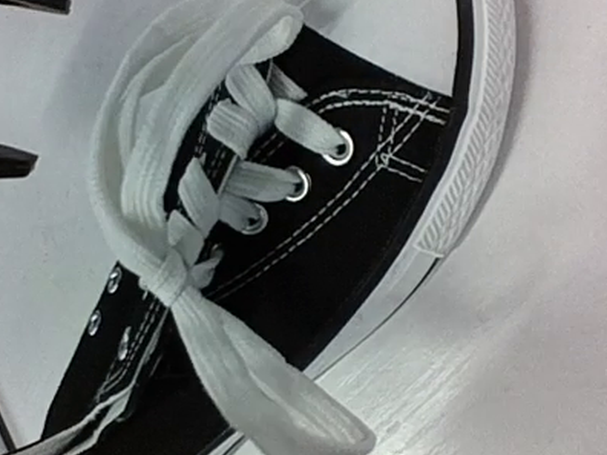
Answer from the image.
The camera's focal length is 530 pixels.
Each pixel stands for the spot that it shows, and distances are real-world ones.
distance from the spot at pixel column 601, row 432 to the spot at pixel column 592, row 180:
6.9 cm
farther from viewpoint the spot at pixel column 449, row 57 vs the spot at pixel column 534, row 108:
The spot at pixel column 534, row 108
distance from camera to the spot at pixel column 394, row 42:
12.1 cm
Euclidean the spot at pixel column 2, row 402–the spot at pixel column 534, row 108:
30.2 cm
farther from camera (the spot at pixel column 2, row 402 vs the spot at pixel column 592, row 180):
The spot at pixel column 2, row 402
